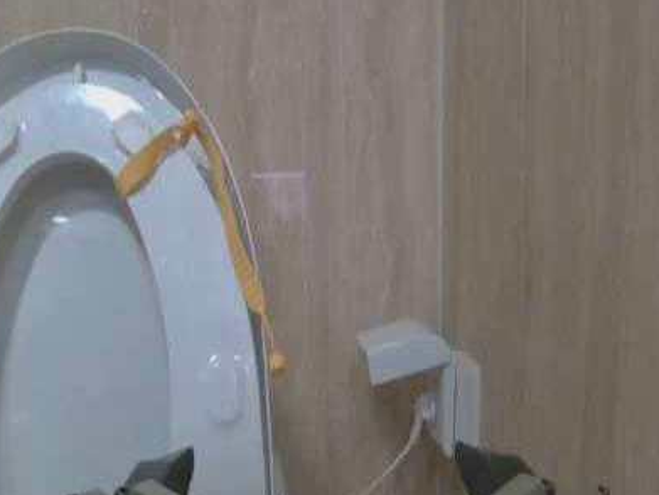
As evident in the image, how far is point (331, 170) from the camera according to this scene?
84.8cm

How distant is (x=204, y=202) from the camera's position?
0.522m

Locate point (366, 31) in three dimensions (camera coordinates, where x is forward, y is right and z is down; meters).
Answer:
(0.856, 0.056, -0.252)

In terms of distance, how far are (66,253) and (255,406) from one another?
236 millimetres

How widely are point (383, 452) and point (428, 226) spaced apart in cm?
27.7

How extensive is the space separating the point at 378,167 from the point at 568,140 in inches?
13.90

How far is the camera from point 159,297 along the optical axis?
0.498 metres

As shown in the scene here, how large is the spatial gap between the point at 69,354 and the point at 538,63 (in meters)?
0.545

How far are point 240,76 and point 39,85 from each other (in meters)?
0.329

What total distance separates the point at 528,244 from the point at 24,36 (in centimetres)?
71.8

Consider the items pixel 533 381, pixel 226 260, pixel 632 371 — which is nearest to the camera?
pixel 632 371

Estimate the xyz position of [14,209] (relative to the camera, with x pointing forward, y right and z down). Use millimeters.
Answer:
(515, -309, -29)

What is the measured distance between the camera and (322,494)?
2.717 feet

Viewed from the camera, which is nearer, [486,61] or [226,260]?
[226,260]

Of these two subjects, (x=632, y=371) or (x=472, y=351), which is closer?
(x=632, y=371)

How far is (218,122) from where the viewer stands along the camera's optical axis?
2.694 ft

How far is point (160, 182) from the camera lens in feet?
1.710

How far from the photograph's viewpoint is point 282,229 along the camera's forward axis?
0.835 meters

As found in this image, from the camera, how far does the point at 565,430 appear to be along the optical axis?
1.764ft

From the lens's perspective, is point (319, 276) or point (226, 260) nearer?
point (226, 260)

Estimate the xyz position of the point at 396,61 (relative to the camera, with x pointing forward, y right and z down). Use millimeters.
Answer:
(864, 104, -219)

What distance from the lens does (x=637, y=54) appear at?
0.452 metres

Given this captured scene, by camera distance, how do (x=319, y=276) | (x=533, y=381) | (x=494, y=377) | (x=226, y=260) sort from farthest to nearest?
(x=319, y=276) → (x=494, y=377) → (x=533, y=381) → (x=226, y=260)
